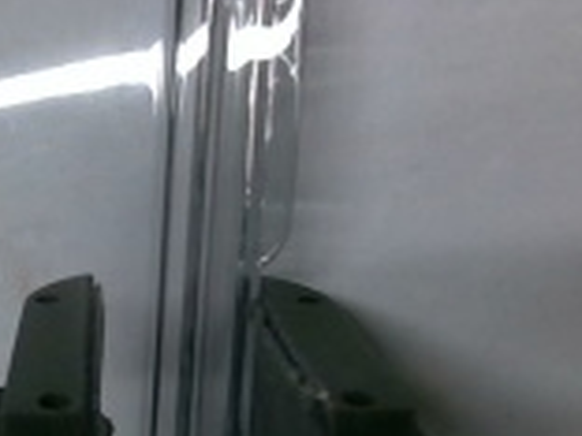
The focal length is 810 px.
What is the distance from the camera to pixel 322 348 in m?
0.077

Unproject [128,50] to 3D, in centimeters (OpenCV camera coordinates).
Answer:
(-2.0, -2.1, 10.0)

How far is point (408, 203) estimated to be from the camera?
99 mm

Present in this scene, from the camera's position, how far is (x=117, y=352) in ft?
0.319

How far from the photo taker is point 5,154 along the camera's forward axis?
10.6 centimetres

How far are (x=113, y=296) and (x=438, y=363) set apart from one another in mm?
38

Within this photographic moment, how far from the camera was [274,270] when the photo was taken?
0.297 feet

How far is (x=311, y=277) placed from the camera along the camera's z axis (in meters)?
0.091

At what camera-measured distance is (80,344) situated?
77mm

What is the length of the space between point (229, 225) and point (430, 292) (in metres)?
0.024

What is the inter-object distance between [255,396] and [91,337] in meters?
0.019

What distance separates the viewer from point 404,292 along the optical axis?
98 mm

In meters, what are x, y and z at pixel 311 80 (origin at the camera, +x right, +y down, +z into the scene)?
(0.002, -0.016, 0.102)

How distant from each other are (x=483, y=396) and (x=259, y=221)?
0.099 feet

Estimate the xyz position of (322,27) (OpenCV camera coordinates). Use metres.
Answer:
(0.003, -0.023, 0.103)

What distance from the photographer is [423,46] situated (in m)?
0.100

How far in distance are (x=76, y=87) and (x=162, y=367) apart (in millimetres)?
40
